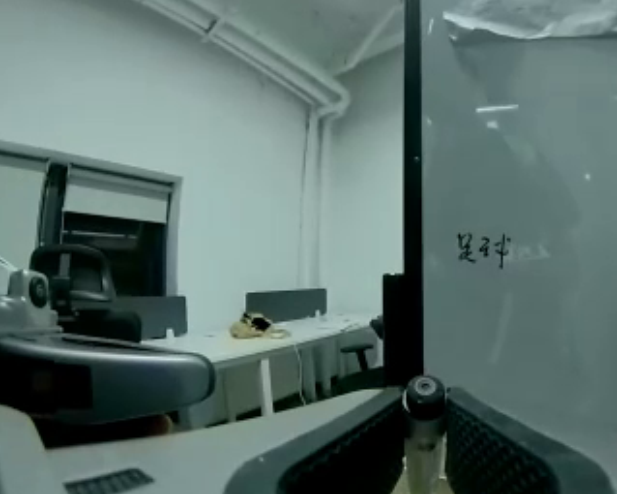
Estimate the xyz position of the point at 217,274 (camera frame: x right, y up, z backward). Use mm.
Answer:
(-656, -189, -2224)

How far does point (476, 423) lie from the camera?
0.232ft

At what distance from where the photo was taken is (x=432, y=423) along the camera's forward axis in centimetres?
8.7

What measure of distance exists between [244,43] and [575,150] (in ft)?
8.309

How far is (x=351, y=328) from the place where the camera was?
2166 millimetres

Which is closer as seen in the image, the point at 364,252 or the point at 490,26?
the point at 490,26

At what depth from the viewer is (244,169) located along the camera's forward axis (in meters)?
2.422

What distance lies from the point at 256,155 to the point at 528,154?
246.7cm

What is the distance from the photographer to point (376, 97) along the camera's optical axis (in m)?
2.562

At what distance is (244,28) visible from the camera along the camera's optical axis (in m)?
1.964

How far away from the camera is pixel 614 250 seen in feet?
0.465

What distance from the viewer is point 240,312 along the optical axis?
230.2 centimetres

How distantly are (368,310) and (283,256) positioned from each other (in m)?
0.855

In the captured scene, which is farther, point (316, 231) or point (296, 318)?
point (316, 231)

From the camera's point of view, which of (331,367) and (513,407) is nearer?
(513,407)

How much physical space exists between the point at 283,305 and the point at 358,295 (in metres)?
0.640

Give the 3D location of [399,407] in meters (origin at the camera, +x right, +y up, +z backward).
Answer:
(0.028, -0.056, -0.090)
